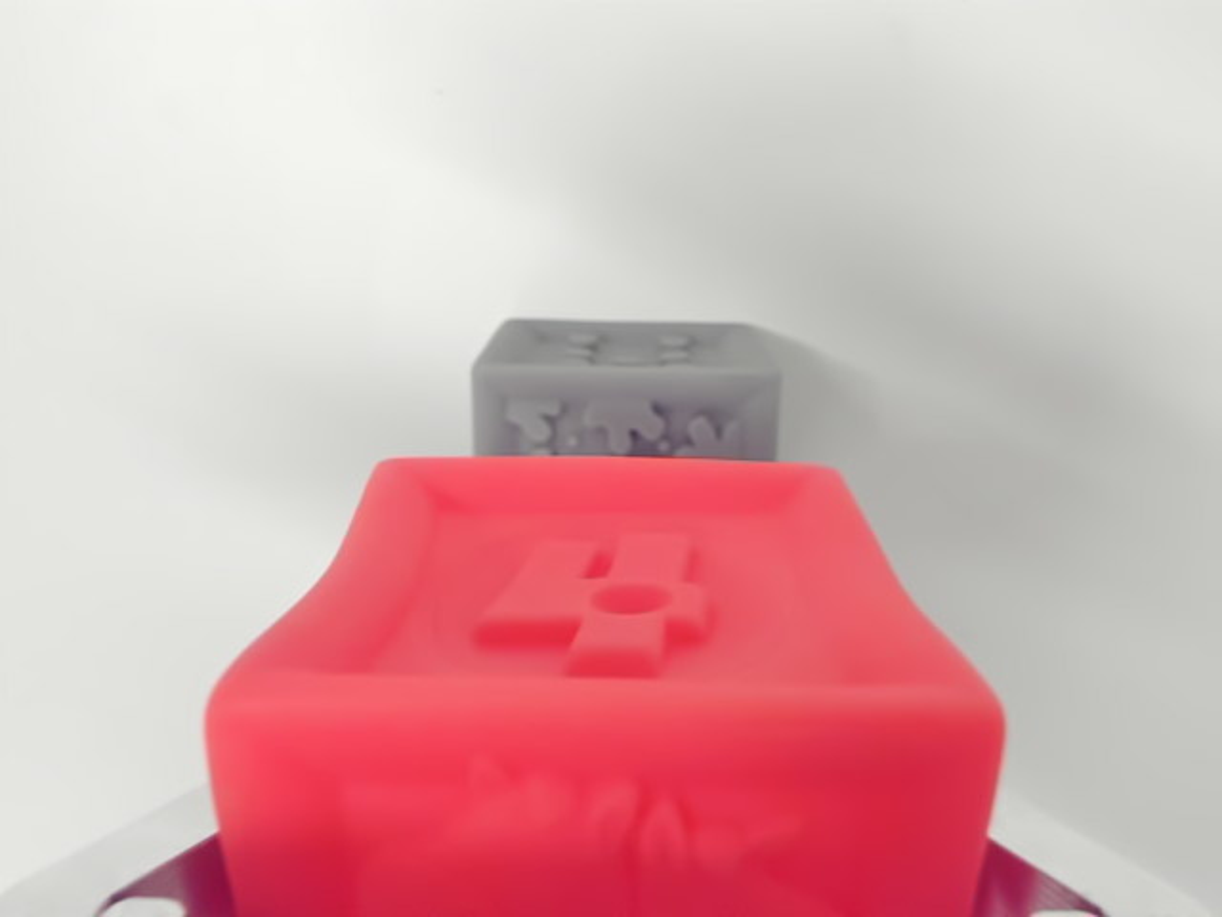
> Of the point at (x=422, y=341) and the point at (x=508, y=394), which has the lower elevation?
It's the point at (x=422, y=341).
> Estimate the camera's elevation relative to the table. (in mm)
It's 215 mm up.
